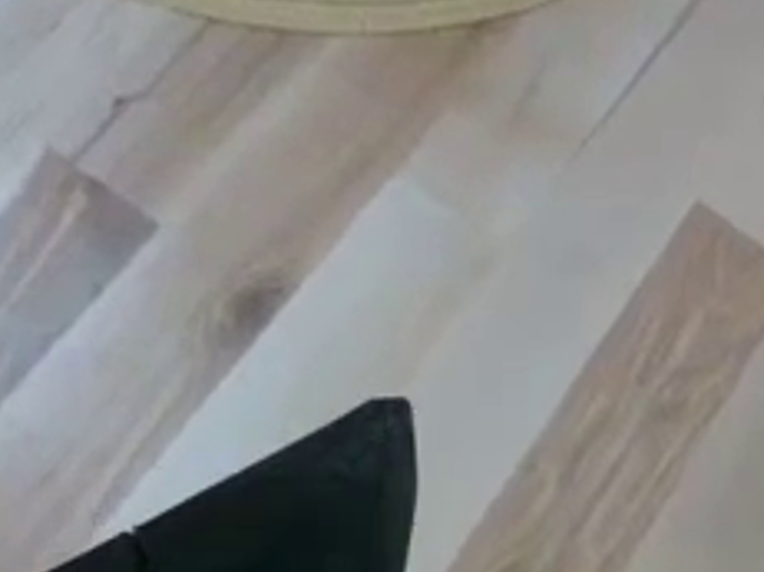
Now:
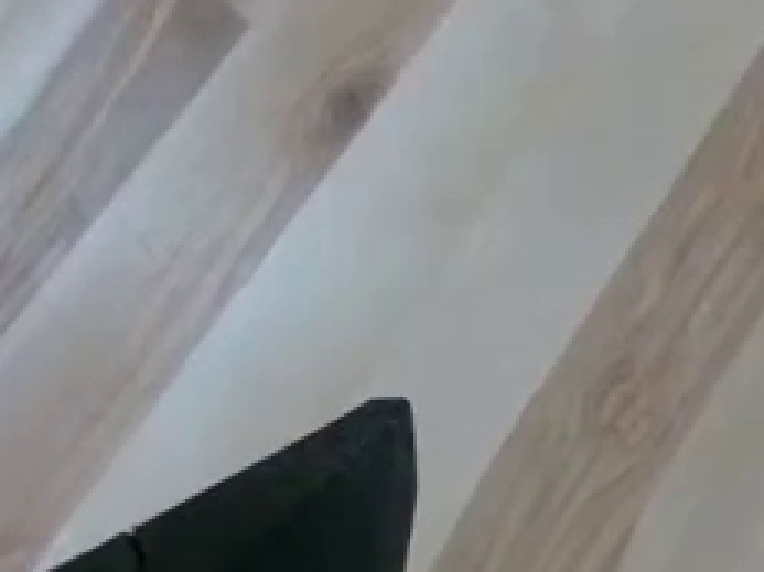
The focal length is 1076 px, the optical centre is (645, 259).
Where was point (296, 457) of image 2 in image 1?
on the gripper
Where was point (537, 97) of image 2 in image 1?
[439, 301]
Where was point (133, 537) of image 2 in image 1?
on the gripper
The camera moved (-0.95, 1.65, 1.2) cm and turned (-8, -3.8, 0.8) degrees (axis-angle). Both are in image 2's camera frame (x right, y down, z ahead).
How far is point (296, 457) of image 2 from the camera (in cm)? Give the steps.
Match in image 1: it moves with the camera, so can't triangulate
Depth by eye: about 9.1 cm
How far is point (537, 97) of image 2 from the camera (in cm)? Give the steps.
Match in image 1: (439, 301)
Lens distortion: small
Without the rotation = (439, 301) rotated by (8, 3.8, -0.8) degrees = (511, 153)
Shift in y = 153 - 97 = 56 px
Pixels from centre = 153 - 259 = -106 px
Depth = (focal length * move down - pixels from centre * move ahead) / shift = (1076 * 1.65 - (-106) * 1.2) / 56 = (1775.4 - (-127.2)) / 56 = 1902.6 / 56 = 34.0 cm
